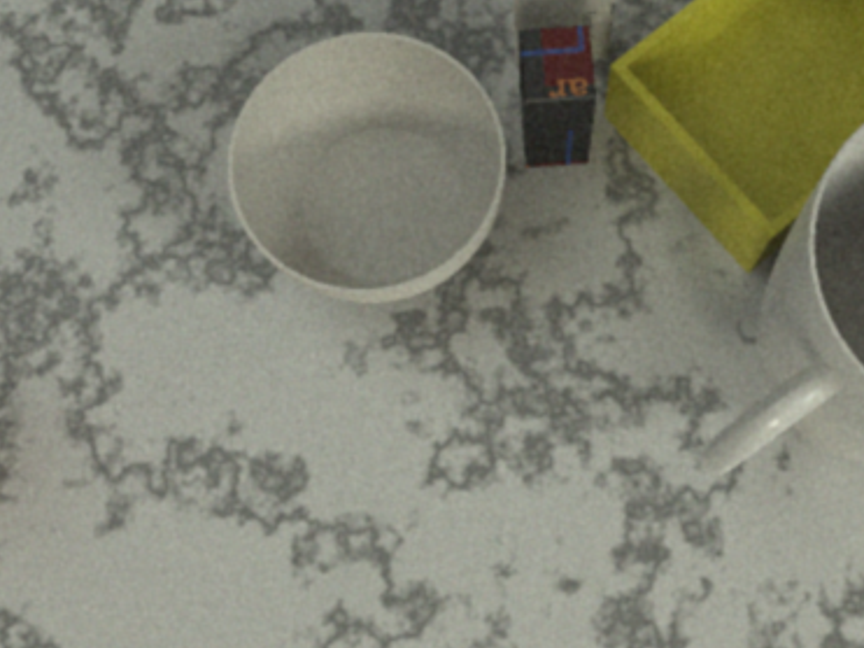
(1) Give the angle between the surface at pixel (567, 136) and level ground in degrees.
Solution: 90 deg
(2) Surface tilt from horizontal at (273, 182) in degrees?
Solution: 64 deg
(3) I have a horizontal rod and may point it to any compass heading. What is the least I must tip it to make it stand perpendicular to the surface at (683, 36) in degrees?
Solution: 1 deg
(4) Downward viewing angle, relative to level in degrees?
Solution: 76 deg
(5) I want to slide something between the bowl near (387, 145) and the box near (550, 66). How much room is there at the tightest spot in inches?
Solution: 0.3 inches
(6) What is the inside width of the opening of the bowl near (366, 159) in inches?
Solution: 3.3 inches
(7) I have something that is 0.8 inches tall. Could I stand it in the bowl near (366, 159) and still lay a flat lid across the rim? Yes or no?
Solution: yes
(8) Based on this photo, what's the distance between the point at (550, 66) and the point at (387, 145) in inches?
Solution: 3.0 inches
